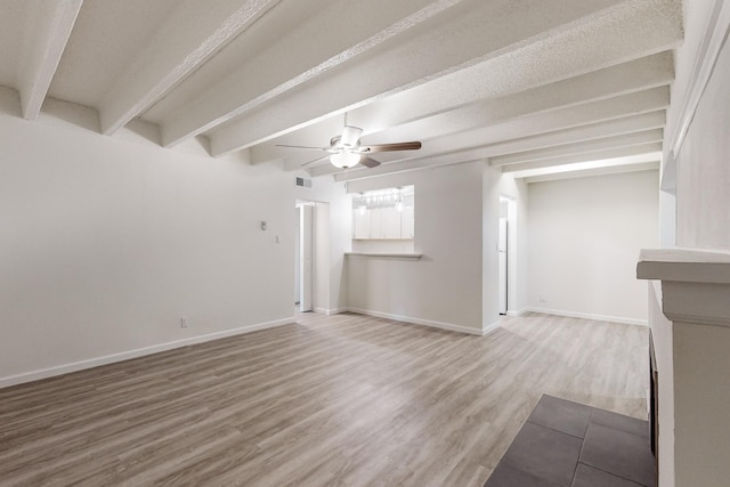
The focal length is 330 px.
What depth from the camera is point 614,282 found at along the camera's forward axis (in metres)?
5.47

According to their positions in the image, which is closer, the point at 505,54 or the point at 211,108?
the point at 505,54

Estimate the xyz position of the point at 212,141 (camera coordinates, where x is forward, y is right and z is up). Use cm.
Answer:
(437, -201, 134)

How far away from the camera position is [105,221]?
3607 millimetres

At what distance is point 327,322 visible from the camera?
560 centimetres

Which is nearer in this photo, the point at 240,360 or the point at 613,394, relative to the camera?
the point at 613,394

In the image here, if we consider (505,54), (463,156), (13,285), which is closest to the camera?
(505,54)

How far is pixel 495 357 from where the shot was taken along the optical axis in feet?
12.6

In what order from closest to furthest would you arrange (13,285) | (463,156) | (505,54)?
(505,54) < (13,285) < (463,156)

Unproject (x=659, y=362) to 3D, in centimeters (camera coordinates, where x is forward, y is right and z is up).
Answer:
(113, 101, -41)

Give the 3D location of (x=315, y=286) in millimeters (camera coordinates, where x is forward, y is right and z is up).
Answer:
(6562, -982, -858)

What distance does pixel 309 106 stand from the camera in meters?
2.90

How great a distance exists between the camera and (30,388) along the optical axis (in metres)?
3.01

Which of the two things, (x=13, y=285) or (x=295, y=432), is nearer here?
(x=295, y=432)

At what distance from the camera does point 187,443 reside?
2.17 m

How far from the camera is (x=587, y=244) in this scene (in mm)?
5699

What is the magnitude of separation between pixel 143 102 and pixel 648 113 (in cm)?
449

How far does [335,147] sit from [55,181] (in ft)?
9.30

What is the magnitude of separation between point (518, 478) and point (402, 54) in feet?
8.60

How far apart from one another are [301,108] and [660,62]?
2654mm

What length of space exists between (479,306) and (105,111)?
5024 millimetres

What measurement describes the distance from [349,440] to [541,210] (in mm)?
5604

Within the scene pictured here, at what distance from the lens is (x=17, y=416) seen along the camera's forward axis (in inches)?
98.7
